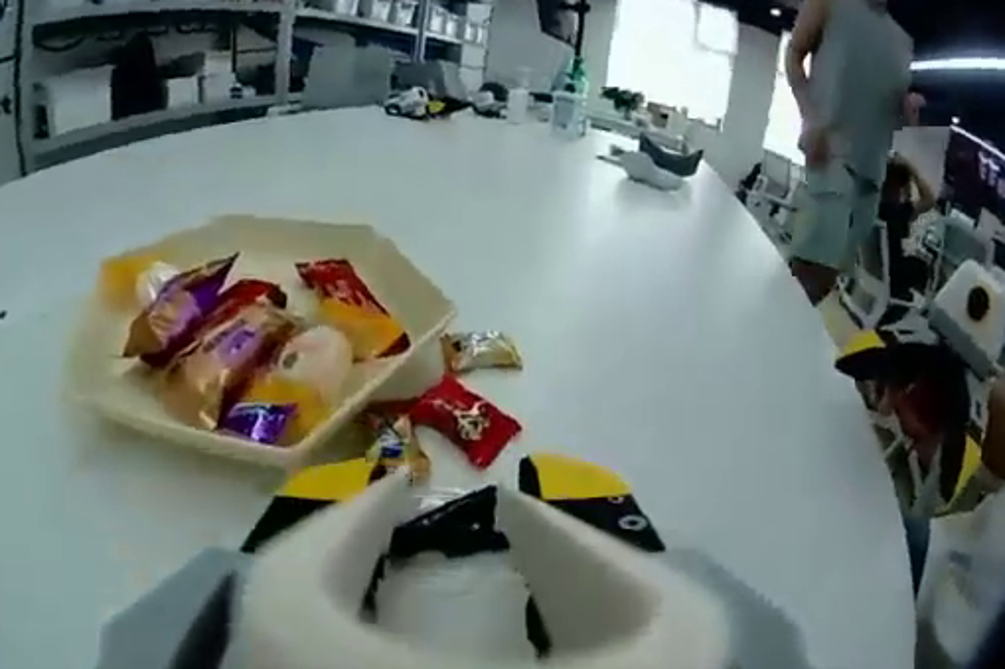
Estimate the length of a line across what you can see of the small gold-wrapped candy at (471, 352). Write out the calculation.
True size ~ 3.8 cm
Endpoints: (445, 354), (516, 349)
Size in the image = sqrt((516 - 445)**2 + (354 - 349)**2) = 71 px
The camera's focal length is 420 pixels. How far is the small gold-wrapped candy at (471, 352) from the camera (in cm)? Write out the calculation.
Depth = focal length * true size / size in the image = 420 * 3.8 / 71 = 22.5 cm
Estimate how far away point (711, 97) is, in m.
4.260
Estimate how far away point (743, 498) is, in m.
0.141
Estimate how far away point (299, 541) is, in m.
0.063
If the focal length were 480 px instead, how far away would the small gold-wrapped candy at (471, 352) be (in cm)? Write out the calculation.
Depth = focal length * true size / size in the image = 480 * 3.8 / 71 = 25.7 cm
